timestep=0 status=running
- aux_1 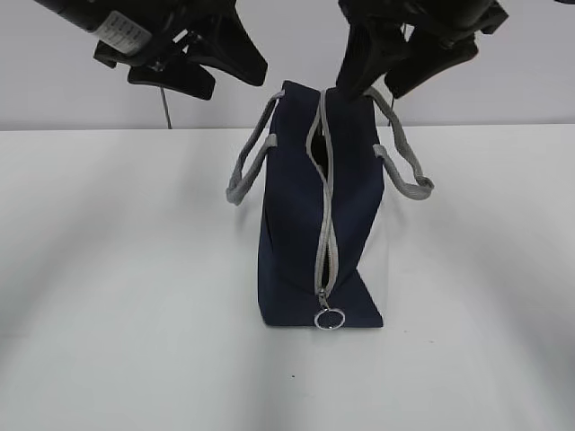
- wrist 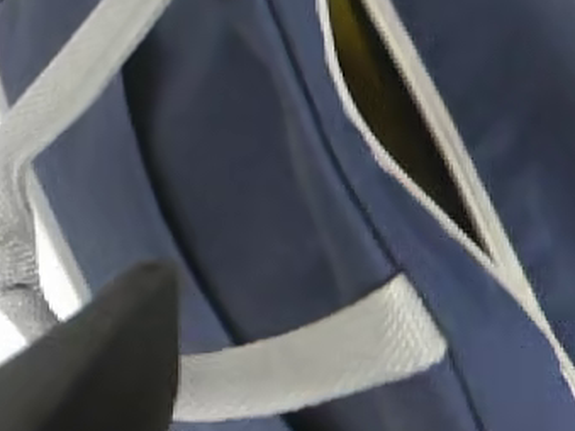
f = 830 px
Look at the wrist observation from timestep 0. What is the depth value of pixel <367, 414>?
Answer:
20.5cm.
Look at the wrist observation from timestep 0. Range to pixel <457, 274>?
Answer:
18.3cm.
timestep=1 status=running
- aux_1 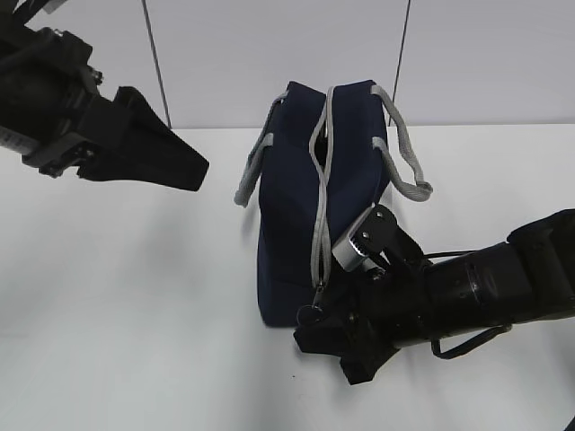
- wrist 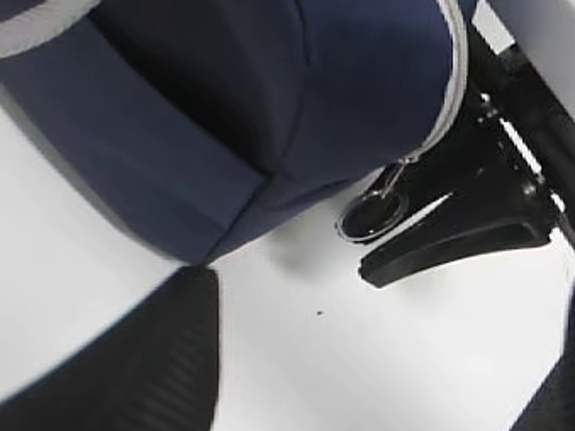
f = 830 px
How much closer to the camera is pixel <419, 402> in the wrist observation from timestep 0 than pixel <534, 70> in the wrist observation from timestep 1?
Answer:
6.5cm.
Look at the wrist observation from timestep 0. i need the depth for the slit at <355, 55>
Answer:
18.7cm.
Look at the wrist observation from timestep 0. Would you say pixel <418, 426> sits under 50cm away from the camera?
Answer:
Yes.
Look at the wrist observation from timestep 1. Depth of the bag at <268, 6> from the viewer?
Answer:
19.1cm.
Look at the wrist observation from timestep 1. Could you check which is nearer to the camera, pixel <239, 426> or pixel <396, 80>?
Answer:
Pixel <396, 80>.
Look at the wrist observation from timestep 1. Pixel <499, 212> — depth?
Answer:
26.0cm.
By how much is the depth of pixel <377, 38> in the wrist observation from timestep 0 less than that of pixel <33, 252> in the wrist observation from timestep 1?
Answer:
15.1cm.
